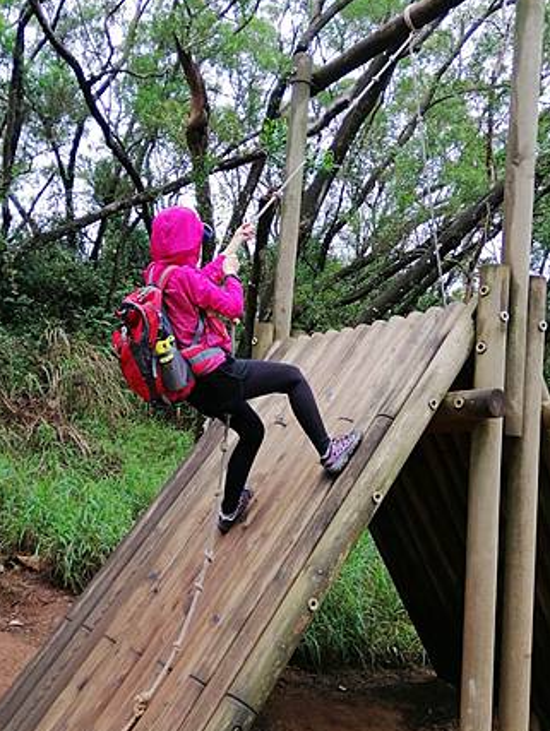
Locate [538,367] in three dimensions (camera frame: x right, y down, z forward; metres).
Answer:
(1.23, 0.01, 3.67)

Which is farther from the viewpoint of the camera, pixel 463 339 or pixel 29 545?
pixel 29 545

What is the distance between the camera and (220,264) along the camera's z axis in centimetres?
328

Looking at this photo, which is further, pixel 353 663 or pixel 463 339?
pixel 353 663

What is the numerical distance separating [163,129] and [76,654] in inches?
463

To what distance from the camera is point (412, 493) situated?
4.64 metres

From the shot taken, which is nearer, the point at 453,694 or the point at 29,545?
the point at 453,694

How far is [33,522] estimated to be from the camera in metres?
6.62

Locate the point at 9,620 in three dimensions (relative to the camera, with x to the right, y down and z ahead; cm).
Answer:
(-197, 189, 563)

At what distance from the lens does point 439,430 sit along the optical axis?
3787 mm

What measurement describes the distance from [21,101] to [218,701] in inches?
505

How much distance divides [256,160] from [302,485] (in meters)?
6.89

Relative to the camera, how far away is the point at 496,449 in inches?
137

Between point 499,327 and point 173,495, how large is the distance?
209 centimetres

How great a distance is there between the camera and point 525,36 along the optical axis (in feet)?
12.0

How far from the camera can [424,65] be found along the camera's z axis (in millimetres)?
13533

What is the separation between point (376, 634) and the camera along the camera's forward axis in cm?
608

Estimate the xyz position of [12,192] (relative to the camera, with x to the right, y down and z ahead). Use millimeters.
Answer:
(-4746, -3123, 14166)

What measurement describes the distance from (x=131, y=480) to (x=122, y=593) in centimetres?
397

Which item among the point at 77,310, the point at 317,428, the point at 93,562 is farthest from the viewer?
the point at 77,310

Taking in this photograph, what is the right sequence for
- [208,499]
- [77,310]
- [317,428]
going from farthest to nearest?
1. [77,310]
2. [208,499]
3. [317,428]

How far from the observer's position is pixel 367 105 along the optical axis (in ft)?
35.7

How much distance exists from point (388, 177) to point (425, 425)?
1297cm
